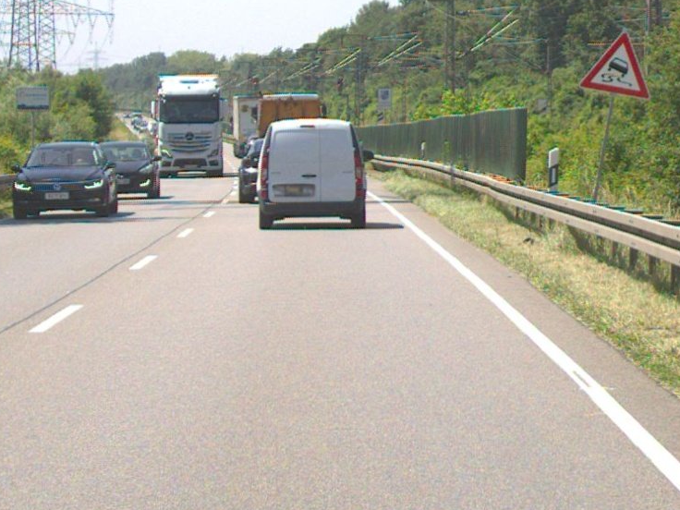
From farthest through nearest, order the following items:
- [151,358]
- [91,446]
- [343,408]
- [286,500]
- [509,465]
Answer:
[151,358] > [343,408] > [91,446] > [509,465] > [286,500]

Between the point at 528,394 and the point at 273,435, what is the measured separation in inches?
105

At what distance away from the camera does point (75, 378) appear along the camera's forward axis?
62.9 ft

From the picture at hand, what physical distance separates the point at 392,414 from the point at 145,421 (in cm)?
129

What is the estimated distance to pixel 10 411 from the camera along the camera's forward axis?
55.7 ft

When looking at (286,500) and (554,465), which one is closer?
(286,500)

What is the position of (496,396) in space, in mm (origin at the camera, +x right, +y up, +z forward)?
(868, -782, 17589)

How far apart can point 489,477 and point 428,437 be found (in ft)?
6.02

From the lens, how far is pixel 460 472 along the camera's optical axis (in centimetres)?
1393

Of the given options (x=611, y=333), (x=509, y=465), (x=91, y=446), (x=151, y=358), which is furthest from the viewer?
(x=611, y=333)

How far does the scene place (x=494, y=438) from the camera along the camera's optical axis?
50.7ft

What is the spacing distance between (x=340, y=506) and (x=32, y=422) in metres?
4.05

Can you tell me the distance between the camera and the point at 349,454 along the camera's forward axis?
47.9ft

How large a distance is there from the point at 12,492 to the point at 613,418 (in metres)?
4.21

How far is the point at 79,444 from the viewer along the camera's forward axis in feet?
49.9

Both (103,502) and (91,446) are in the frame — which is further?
(91,446)

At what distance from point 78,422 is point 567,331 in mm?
7431

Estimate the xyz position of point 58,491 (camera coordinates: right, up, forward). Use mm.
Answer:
(-1168, -977, 13185)

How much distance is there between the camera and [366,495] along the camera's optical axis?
13027 millimetres

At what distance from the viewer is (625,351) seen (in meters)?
20.9

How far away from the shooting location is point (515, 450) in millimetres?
14681

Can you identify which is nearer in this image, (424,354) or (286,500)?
(286,500)

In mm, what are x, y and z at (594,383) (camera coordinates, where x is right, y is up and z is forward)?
(1474, -740, 18351)
